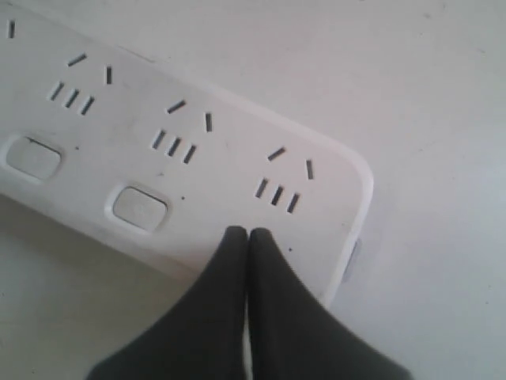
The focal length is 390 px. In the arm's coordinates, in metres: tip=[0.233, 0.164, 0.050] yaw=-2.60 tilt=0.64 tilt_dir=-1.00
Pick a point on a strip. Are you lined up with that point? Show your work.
Strip: at (190, 153)
Going straight down, the gripper lands at: (250, 279)
Offset right in the picture ≈ -0.023 m
Offset up in the picture ≈ 0.043 m
Picture right, in the arm's axes = (cos(yaw), sin(yaw)) = (cos(-2.60), sin(-2.60)) = (-0.857, -0.516)
Picture up, in the arm's axes = (-sin(yaw), cos(yaw)) = (0.516, -0.857)
Move = offset right × picture right + offset up × picture up = -0.023 × (-0.857, -0.516) + 0.043 × (0.516, -0.857) = (0.042, -0.025) m
Goal = tip + move = (0.233, 0.164) + (0.042, -0.025) = (0.275, 0.139) m
Distance to move = √(0.042² + (-0.025)²) = 0.049 m
Lined up (within 0.02 m)? 0.049 ≥ 0.02, so no
